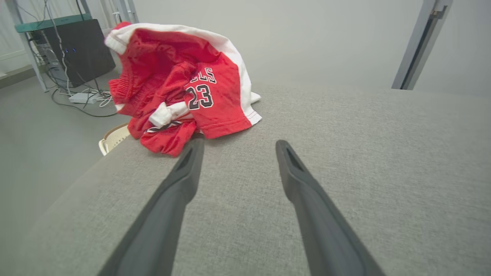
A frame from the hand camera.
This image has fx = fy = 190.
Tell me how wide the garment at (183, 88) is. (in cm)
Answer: 18.9
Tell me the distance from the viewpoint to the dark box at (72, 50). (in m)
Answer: 1.183
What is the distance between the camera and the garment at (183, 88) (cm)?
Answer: 24.5
